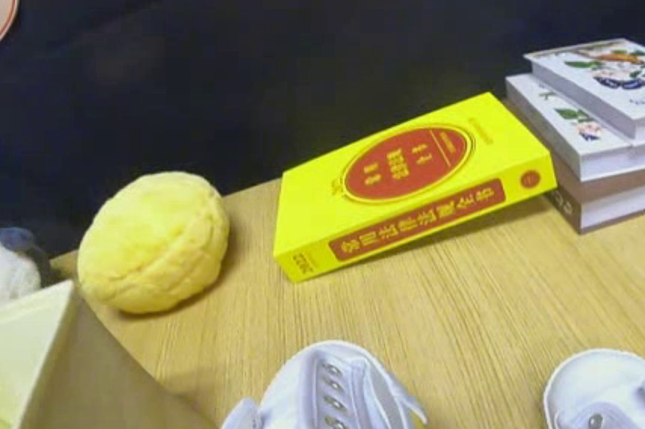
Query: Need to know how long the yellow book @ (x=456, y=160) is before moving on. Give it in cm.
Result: 26.0 centimeters.
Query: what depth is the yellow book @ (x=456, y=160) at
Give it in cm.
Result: 43.8 centimeters.
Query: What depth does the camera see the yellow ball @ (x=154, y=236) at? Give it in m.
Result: 0.418 meters.
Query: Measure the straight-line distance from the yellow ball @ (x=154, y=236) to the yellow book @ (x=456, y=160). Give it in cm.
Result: 28.6 centimeters.
